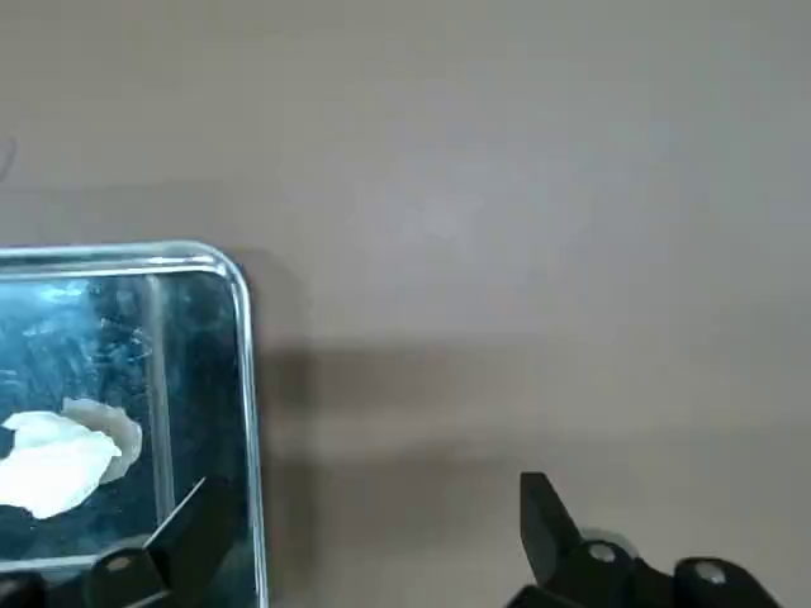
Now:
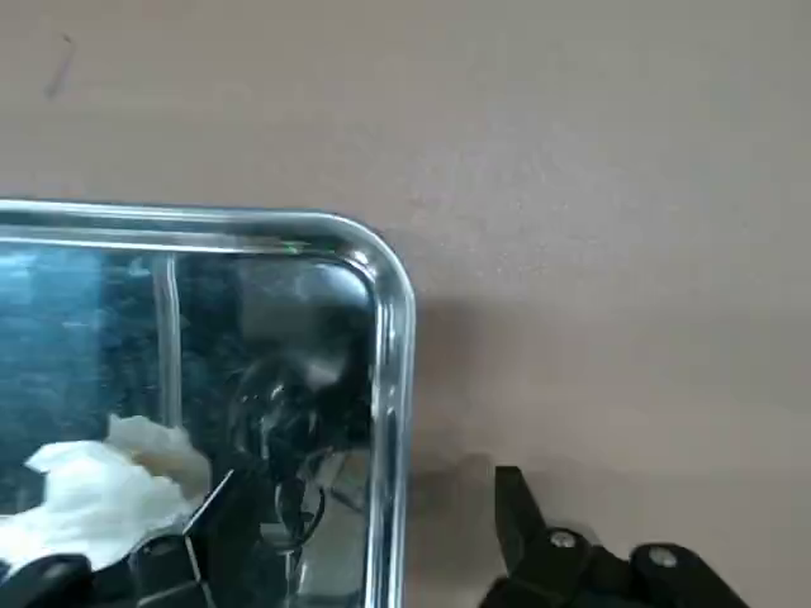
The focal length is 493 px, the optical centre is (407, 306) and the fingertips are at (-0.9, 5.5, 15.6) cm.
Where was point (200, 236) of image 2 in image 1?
[108, 263]
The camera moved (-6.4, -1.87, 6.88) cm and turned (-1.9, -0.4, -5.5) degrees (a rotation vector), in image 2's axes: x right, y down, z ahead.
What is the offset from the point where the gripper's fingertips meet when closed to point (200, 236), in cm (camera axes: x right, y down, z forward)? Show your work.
Same point in image 1: (108, 263)
Lens distortion: small
Corrected for the turn = (108, 263) rotated by (1.9, 0.4, 5.5) degrees = (118, 218)
Disparity in x = 118 − 200 = -82 px
Pixels from centre = 118 − 407 = -289 px
Depth = (focal length × move right − pixels from centre × move ahead) / disparity = (493 × (-6.4) − (-289) × 6.88) / (-82) = (-3155.2 − (-1988.32)) / (-82) = -1166.88 / (-82) = 14.2 cm
Right of the camera = (x − centre x) × depth / focal length = (200 − 407) × 14.2 / 493 = -6.0 cm
Down from the camera = (y − centre y) × depth / focal length = (236 − 306) × 14.2 / 493 = -2.0 cm
From the fingertips = (right, down, depth) − fingertips = (-6.0, -2.0, 14.2) − (-0.9, 5.5, 15.6) = (-5.1, -7.5, -1.4) cm
Between the fingers? no
